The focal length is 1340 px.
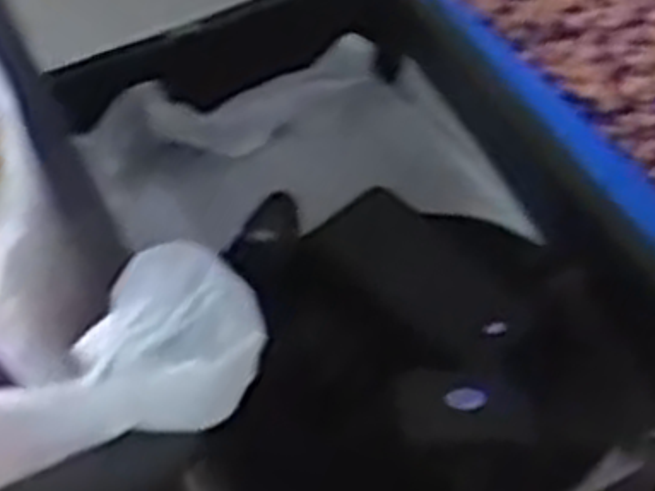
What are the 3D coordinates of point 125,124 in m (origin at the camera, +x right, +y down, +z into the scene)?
(-0.133, -0.080, 0.891)

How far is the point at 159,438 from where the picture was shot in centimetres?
41.0

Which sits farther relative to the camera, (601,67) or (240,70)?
(601,67)

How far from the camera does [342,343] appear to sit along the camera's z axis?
31.48 inches

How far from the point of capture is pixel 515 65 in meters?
1.491

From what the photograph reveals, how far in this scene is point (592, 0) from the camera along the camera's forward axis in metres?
1.540

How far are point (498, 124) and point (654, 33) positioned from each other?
2.303 feet

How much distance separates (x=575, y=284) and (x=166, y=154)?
0.288 meters

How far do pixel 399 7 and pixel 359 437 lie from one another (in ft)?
0.991

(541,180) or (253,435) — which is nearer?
(253,435)

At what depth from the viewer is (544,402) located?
2.467ft

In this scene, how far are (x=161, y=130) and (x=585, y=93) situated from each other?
671 millimetres

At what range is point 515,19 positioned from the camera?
154.8 cm

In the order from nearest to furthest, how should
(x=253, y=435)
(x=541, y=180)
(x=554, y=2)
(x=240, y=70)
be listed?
(x=253, y=435) < (x=541, y=180) < (x=240, y=70) < (x=554, y=2)

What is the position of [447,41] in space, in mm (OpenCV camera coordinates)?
(79, -135, 883)

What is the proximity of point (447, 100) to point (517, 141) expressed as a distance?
0.078 m

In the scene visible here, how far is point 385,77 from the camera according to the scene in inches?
36.70

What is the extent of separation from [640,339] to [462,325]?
119 millimetres

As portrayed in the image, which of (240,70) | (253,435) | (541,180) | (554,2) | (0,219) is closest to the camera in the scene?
(0,219)

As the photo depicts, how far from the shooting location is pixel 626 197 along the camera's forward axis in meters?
1.315

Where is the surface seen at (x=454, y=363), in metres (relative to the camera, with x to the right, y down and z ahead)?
(0.075, 0.069, 0.796)

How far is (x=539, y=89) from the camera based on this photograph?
142.2 centimetres

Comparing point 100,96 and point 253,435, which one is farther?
point 100,96
